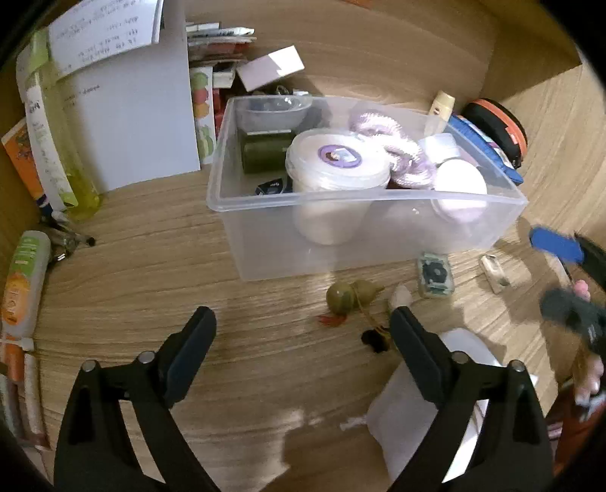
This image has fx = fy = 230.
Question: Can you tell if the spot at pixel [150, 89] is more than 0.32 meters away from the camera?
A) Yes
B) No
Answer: B) No

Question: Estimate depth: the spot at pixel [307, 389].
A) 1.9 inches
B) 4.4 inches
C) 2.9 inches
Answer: B) 4.4 inches

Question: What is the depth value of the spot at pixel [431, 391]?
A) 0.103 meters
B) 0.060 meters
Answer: B) 0.060 meters

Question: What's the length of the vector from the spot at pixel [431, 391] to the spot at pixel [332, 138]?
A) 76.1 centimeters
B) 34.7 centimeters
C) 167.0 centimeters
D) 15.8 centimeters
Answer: D) 15.8 centimeters

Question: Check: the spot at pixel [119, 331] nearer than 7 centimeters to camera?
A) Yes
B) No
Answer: B) No

